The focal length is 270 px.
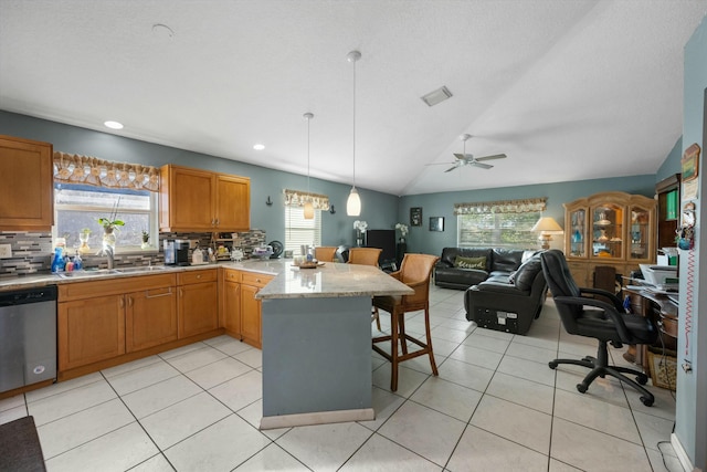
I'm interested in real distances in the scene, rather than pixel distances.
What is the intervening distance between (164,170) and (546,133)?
515 centimetres

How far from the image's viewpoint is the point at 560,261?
2.48 m

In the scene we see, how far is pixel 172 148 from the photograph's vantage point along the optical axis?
11.4 ft

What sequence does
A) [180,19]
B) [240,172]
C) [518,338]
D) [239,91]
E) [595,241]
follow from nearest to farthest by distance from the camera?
[180,19], [239,91], [518,338], [240,172], [595,241]

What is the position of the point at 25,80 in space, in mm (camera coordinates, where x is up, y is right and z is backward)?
(1212, -2549, -2119)

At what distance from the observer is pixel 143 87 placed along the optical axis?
7.70 feet

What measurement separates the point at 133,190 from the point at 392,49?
326 centimetres

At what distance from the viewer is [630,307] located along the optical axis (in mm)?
2584

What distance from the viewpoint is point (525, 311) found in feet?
10.8

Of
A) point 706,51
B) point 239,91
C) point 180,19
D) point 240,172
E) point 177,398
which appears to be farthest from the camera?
point 240,172

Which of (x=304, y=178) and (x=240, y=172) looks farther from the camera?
(x=304, y=178)

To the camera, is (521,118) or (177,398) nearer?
(177,398)

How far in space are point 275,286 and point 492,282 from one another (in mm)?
3060

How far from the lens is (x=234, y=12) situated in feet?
5.79

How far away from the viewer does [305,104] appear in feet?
9.53

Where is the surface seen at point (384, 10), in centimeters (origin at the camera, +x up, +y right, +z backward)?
(157, 22, -189)

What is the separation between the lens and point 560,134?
13.0 ft

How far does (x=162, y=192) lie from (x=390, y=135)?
3033 mm

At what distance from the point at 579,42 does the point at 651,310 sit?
2386mm

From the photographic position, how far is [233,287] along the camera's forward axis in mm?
3195

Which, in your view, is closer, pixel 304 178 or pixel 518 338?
pixel 518 338

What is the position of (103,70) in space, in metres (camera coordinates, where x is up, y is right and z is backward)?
(1.29, -1.94, -2.12)

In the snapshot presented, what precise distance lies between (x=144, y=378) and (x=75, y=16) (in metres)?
2.71
